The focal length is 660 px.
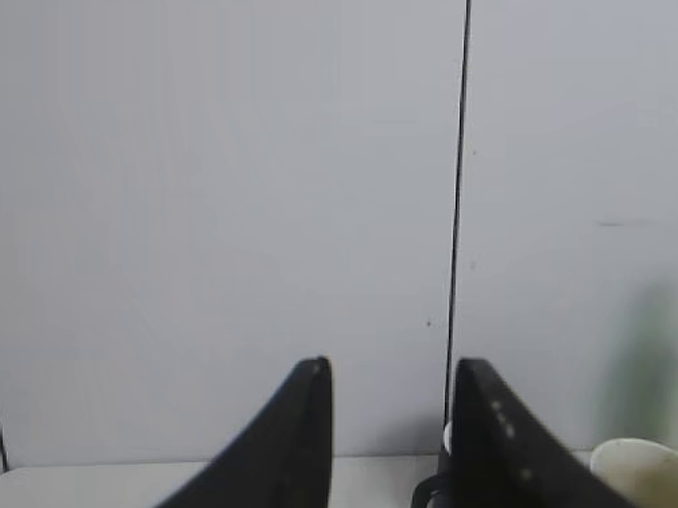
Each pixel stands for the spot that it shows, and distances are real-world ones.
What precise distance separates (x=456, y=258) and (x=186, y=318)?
23.5cm

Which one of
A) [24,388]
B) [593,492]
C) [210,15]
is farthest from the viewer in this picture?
[24,388]

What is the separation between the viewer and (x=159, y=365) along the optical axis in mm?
587

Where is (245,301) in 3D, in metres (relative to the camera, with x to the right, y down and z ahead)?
(-0.079, 0.040, 0.572)

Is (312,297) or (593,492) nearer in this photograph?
(593,492)

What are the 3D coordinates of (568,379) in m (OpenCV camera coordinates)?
(0.213, 0.117, 0.613)

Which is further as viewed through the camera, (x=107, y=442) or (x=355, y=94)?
(x=107, y=442)

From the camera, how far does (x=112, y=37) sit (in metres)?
0.49

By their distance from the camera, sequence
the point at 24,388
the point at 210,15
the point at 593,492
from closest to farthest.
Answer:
1. the point at 593,492
2. the point at 210,15
3. the point at 24,388

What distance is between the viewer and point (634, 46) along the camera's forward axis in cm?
49.7

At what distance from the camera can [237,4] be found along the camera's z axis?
48.5 centimetres

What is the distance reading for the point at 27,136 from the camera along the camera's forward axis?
1.707ft

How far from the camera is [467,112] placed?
0.51 metres

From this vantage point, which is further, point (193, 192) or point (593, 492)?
point (193, 192)

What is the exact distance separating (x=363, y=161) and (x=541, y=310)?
0.692ft

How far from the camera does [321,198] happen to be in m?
0.54

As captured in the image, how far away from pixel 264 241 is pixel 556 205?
0.803 ft

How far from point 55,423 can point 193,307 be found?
0.518 feet

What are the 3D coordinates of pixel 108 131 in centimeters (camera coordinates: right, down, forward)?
(-17.6, -9.4, 51.9)

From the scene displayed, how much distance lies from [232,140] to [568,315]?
0.33m

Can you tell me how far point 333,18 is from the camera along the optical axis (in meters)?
0.49

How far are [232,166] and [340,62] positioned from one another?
11.8cm

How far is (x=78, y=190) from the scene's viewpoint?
53.6 centimetres
